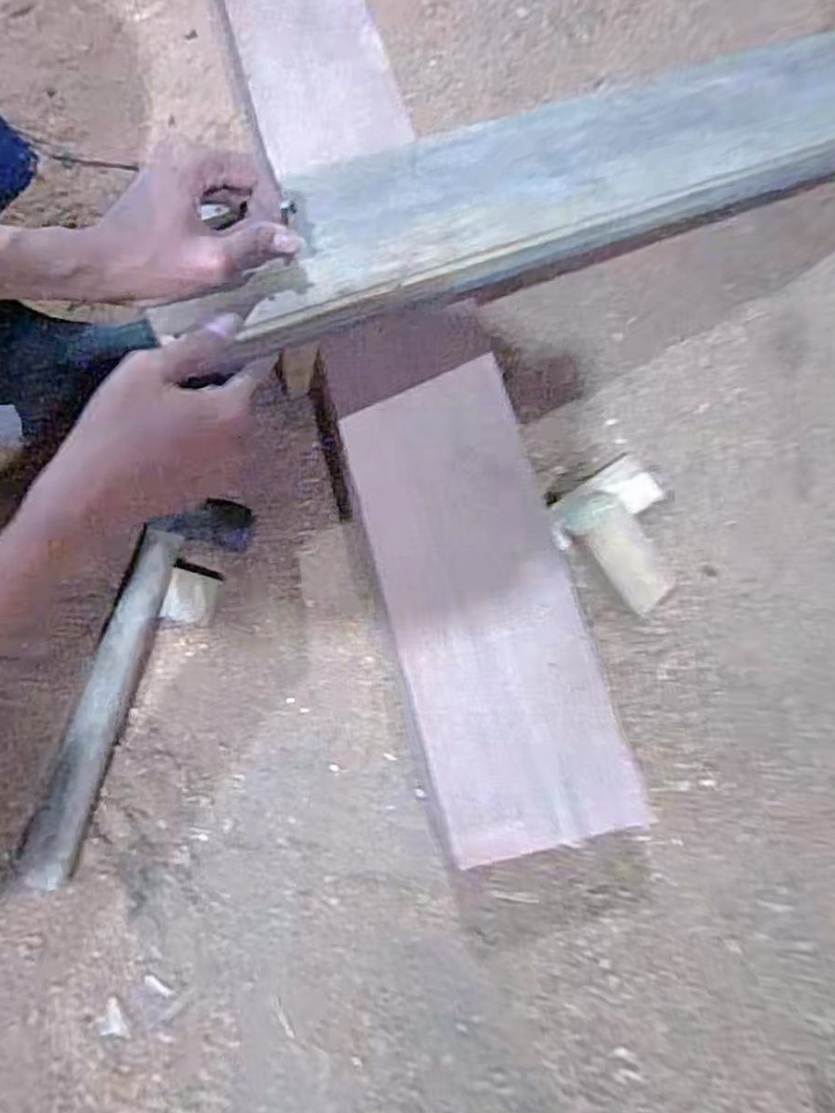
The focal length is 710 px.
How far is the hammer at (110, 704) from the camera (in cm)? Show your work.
Edge pixels: (216, 499), (15, 877)
Real span across the line of sight: about 28.3 cm
Span in the image = sqrt((216 - 15)^2 + (877 - 499)^2) = 428 px
Distance = focal length * real span / span in the image = 710 * 28.3 / 428 = 46.9 cm
